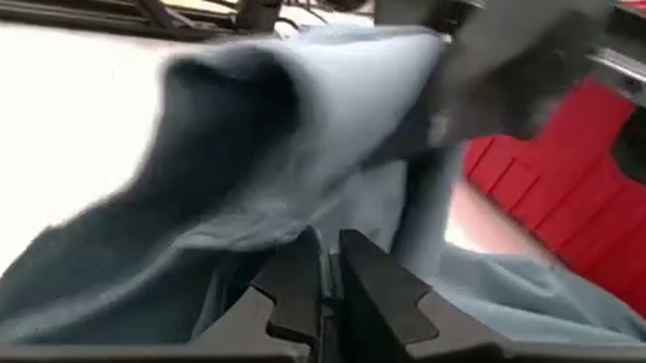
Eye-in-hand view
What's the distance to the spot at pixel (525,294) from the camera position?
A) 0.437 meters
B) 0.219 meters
A

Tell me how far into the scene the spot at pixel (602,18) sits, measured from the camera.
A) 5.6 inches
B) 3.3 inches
A

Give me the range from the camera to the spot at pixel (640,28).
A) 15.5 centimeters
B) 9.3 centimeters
A

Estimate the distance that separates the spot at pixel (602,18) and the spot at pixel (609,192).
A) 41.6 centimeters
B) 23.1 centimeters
A

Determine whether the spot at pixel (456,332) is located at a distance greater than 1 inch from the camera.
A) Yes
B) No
A

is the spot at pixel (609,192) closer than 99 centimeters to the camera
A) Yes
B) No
A

